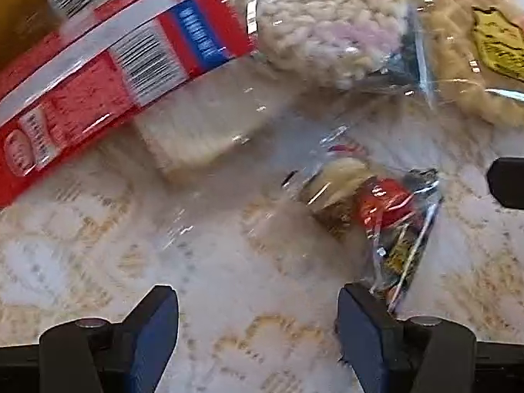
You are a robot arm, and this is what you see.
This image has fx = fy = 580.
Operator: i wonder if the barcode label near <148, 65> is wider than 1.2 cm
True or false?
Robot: true
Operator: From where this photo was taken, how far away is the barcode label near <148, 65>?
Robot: 0.23 m
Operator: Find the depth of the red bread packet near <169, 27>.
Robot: 0.23 m
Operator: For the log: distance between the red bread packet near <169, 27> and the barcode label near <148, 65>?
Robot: 0.02 m
